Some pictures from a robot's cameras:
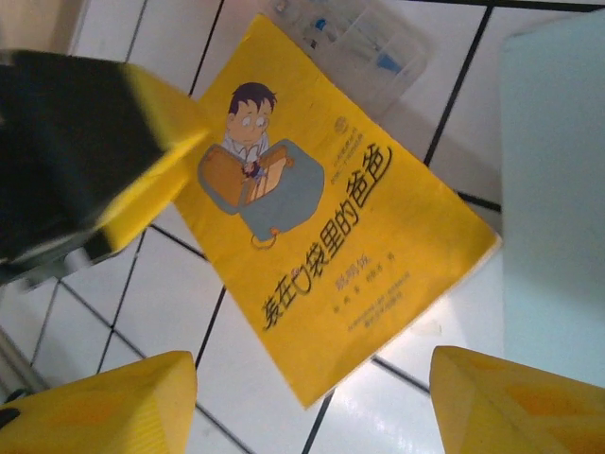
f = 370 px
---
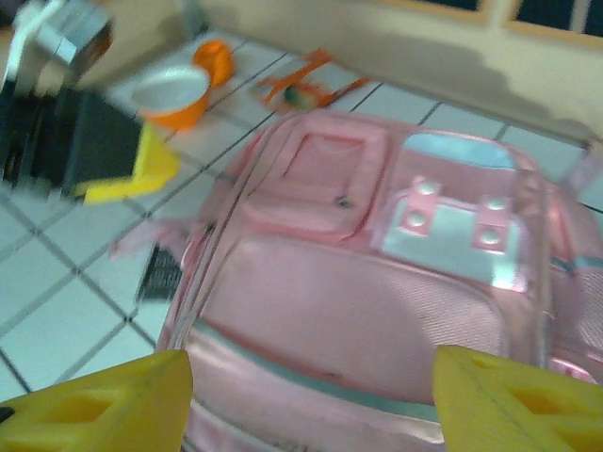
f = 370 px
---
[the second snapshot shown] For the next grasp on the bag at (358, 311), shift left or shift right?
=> right
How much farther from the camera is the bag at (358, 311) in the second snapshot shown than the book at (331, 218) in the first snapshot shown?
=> 0.058 m
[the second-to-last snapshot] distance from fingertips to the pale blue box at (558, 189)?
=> 0.129 m
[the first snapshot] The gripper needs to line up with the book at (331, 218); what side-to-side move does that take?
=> right 0.014 m
